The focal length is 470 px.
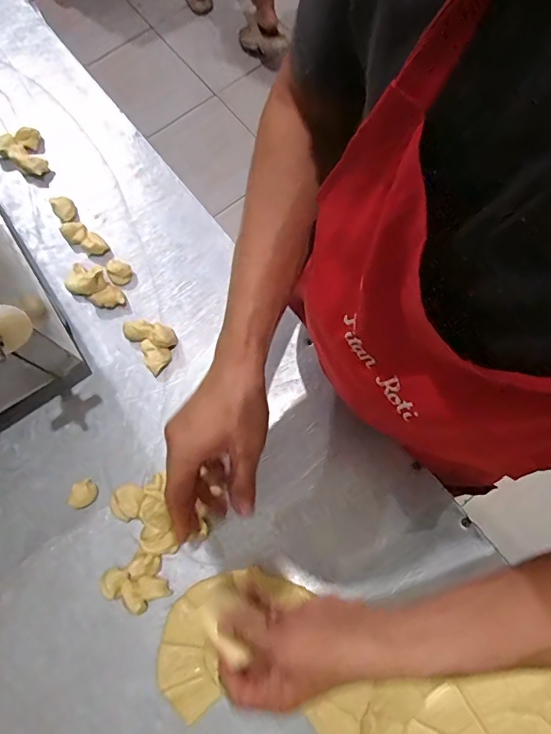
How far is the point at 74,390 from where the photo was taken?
23.19 inches

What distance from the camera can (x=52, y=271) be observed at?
62.4cm

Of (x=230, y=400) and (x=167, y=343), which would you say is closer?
(x=230, y=400)

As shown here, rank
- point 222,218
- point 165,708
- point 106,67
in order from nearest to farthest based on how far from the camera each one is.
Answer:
point 165,708 → point 222,218 → point 106,67

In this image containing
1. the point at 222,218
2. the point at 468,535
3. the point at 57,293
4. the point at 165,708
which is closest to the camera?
the point at 165,708

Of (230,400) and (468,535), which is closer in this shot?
(230,400)

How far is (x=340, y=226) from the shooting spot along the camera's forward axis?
1.106 feet

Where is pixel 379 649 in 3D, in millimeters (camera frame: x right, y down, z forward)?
(77, 210, 351)

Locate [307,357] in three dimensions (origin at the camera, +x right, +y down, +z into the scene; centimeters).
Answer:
(4.1, -1.2, 59.5)

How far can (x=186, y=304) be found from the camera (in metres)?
0.61

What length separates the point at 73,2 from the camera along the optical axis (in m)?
1.77

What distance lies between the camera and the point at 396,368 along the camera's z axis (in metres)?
0.34

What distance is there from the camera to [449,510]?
1.819 feet

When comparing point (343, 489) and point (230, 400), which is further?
point (343, 489)

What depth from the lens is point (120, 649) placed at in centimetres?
51.0

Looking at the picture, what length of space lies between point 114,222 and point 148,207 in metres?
0.05

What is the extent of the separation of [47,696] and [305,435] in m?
0.39

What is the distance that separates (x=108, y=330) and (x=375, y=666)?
0.47 m

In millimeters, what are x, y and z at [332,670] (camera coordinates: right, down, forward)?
(43, 226, 352)

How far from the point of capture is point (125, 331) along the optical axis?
58.7 cm

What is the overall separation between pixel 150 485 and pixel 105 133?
508 mm

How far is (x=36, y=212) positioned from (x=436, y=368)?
0.60m

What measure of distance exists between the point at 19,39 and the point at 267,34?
1.22 metres
